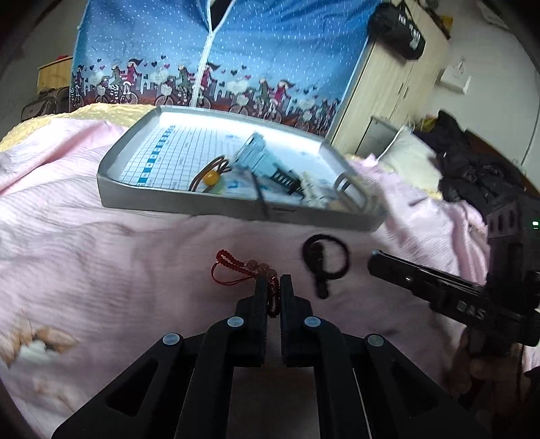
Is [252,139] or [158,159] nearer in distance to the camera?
[252,139]

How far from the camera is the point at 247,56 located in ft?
2.221

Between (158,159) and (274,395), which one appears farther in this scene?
(158,159)

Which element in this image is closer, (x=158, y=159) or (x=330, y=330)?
(x=330, y=330)

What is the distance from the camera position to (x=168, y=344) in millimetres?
62

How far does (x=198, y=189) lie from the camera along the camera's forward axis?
0.209m

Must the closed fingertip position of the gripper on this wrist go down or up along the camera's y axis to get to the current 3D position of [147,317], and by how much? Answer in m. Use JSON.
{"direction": "down", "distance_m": 0.021}

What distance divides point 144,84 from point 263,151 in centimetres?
92.0

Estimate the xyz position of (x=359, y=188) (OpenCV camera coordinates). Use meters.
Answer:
(0.108, -0.047, 0.234)

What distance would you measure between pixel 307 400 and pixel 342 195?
237 mm

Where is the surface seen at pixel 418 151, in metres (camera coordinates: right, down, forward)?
(0.675, -0.351, 0.726)

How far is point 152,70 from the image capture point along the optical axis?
0.605 metres

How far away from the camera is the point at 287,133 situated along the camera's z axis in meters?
0.388

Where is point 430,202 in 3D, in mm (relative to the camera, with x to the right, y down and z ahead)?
(415, -66, 419)

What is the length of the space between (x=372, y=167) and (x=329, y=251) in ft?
1.008

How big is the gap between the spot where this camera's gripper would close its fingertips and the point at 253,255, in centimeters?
4.6

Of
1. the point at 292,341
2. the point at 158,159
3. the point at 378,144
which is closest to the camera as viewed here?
the point at 292,341

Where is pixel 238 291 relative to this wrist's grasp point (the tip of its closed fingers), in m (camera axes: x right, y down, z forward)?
(-0.023, 0.011, 0.011)

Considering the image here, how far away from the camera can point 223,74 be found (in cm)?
71.3

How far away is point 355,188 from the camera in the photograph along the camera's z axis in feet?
0.782

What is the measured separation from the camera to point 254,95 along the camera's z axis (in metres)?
0.821

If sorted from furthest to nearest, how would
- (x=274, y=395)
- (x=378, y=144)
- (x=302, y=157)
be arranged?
(x=378, y=144), (x=302, y=157), (x=274, y=395)

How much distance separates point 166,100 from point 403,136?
1.138 metres

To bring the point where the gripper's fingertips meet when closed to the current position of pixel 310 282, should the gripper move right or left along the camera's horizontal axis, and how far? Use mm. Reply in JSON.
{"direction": "right", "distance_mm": 34}

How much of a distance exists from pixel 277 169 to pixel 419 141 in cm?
96.4

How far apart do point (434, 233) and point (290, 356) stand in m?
0.419

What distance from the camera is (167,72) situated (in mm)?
635
